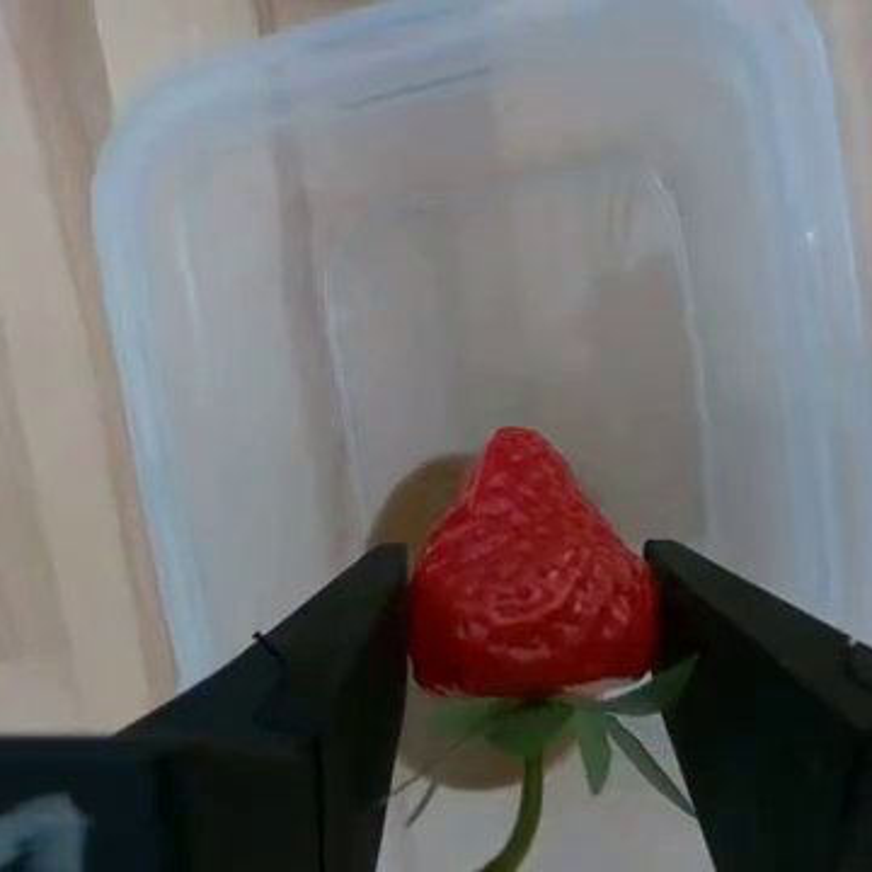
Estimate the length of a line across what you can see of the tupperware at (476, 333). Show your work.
Actual size ~ 17.4 cm
Edge pixels: (117, 349), (860, 316)
Apparent size = sqrt((860 - 117)**2 + (349 - 316)**2) = 744 px
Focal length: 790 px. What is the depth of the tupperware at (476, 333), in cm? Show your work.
Depth = focal length * actual size / apparent size = 790 * 17.4 / 744 = 18.5 cm
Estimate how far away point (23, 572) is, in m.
0.22
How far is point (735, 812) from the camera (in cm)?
7.8
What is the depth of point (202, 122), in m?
0.19
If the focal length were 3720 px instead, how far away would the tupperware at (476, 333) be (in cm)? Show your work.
Depth = focal length * actual size / apparent size = 3720 * 17.4 / 744 = 87.0 cm
